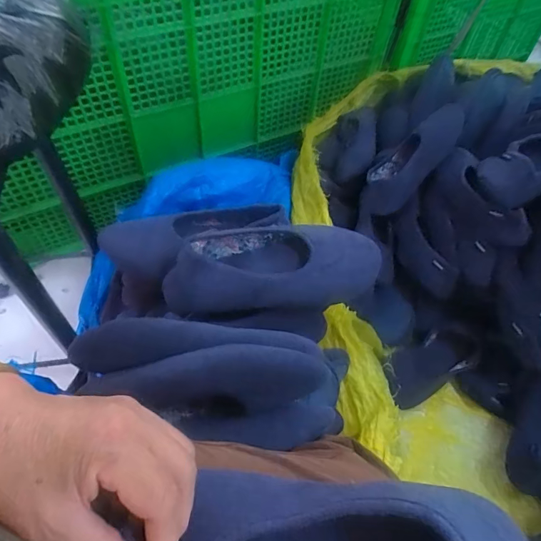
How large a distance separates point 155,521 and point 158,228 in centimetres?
36.7

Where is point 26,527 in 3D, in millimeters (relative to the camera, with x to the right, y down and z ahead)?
(-117, 123, 200)

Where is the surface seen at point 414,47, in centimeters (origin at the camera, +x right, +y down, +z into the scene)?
(37.8, -58.7, 109.2)

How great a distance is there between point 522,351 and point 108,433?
74.1cm

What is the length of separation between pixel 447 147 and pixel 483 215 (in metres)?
0.16

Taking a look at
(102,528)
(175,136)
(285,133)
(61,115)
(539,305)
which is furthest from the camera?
(285,133)

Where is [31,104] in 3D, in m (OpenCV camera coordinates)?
(-0.234, -0.162, 0.407)

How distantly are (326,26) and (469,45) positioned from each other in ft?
2.06

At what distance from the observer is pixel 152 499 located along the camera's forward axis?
20.8 cm

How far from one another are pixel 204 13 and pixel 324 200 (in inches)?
15.49

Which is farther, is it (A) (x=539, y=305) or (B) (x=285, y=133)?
(B) (x=285, y=133)

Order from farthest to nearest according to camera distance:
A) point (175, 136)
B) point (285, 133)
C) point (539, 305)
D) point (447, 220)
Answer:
point (285, 133), point (175, 136), point (447, 220), point (539, 305)

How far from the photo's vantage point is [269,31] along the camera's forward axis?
0.83 meters

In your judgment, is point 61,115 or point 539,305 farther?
point 539,305

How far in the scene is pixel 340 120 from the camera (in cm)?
106.3

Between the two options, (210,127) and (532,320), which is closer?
(532,320)

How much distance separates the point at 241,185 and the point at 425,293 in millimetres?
424

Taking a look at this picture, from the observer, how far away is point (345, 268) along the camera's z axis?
1.622 feet

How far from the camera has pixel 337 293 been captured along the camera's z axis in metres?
0.50

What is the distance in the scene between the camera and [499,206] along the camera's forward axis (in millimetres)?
713

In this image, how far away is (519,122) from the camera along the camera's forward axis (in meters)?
0.99

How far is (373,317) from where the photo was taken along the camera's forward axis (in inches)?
33.51

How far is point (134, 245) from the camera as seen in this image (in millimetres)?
505
